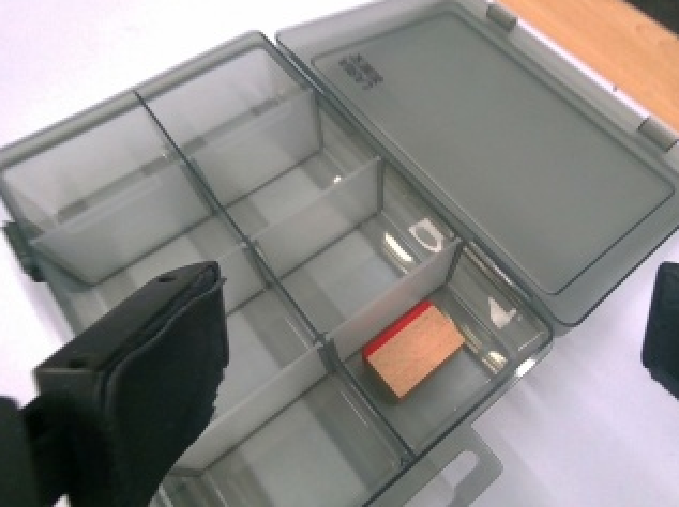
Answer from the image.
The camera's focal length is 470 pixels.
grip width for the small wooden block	25 mm
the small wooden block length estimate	35 mm
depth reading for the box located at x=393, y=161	198 mm
